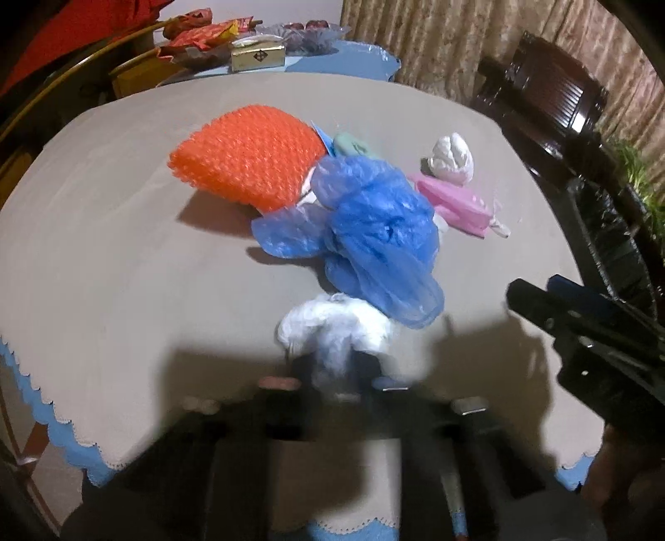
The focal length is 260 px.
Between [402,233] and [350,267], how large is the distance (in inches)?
1.47

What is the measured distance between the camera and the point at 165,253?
171mm

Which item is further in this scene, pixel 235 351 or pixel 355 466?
pixel 235 351

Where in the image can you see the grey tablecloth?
(104, 258)

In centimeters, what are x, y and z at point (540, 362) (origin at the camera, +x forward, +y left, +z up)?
(15.4, -17.4, -7.5)

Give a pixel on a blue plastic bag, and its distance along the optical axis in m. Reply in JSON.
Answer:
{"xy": [374, 232], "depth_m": 0.130}

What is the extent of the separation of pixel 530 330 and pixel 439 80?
2.22 m

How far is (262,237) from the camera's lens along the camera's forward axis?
0.505 feet

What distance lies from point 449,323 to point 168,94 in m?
0.61

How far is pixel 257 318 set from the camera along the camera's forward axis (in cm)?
15.5

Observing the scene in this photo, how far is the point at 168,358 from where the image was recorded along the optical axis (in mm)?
134

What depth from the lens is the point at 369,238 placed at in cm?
13.1

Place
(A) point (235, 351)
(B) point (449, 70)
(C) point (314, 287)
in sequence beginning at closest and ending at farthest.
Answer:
1. (A) point (235, 351)
2. (C) point (314, 287)
3. (B) point (449, 70)

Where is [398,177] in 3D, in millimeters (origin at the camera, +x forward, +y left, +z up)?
(131, -35, 52)

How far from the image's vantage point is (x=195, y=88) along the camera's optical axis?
0.35 meters

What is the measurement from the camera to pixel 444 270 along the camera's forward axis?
0.617ft

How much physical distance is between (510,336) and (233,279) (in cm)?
21.5

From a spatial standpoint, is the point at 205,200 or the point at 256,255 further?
the point at 205,200

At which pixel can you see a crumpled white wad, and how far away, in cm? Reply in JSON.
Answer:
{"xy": [332, 328], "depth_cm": 13.0}

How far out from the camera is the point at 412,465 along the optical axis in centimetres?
4.7
